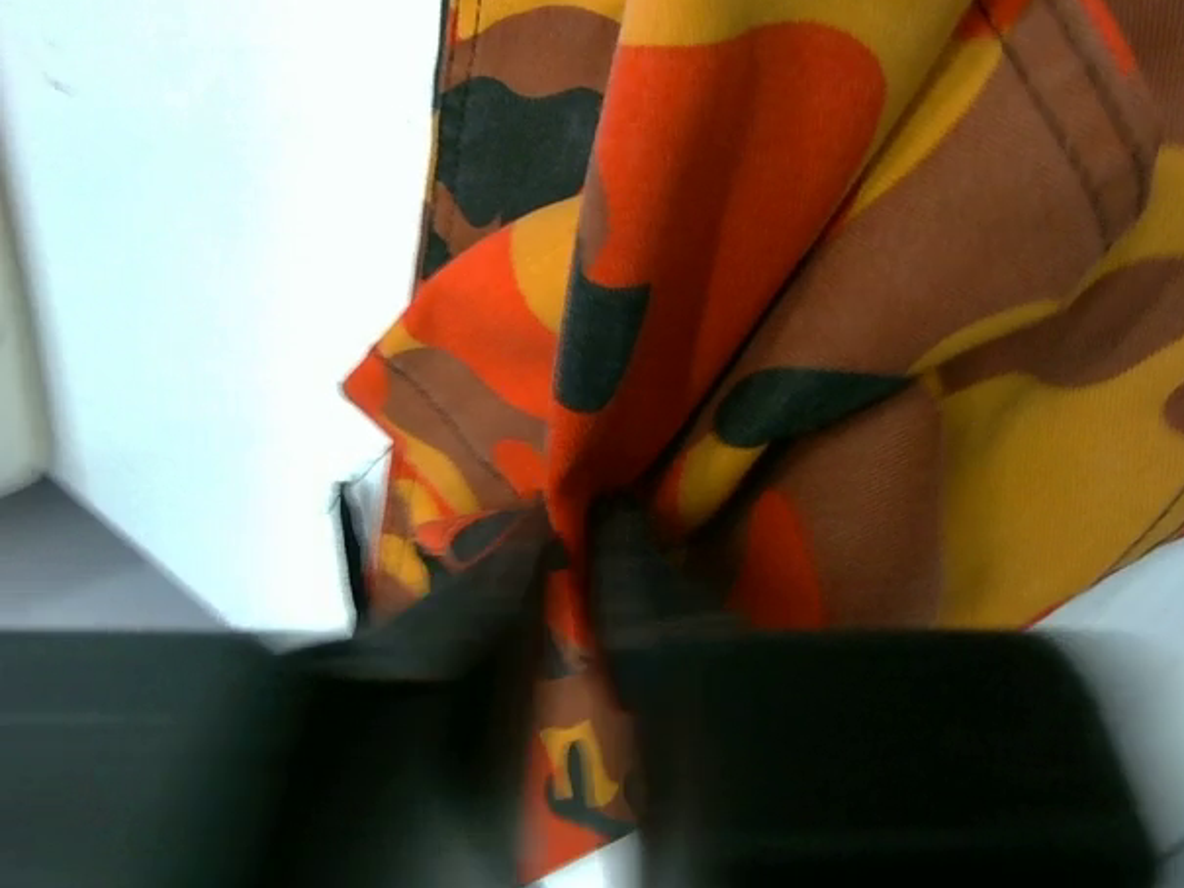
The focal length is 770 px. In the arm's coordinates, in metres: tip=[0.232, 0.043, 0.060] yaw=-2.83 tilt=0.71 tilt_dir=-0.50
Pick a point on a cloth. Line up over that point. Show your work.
Cloth: pixel (785, 306)
Where the gripper would land: (692, 430)
Error right in the image ≈ 0.035 m
Error up in the image ≈ 0.044 m
Image right, in the arm's axes = (cos(yaw), sin(yaw)) = (cos(-2.83), sin(-2.83)) = (-0.952, -0.307)
Image up, in the arm's axes = (-sin(yaw), cos(yaw)) = (0.307, -0.952)
Move = error right · image right + error up · image up = 0.035 · (-0.952, -0.307) + 0.044 · (0.307, -0.952) = (-0.020, -0.053) m
New position = tip + move = (0.232, 0.043) + (-0.020, -0.053) = (0.212, -0.010) m
Distance to move = √((-0.020)² + (-0.053)²) = 0.057 m
Lined up before the move (within 0.02 m)? 0.057 ≥ 0.02, so no
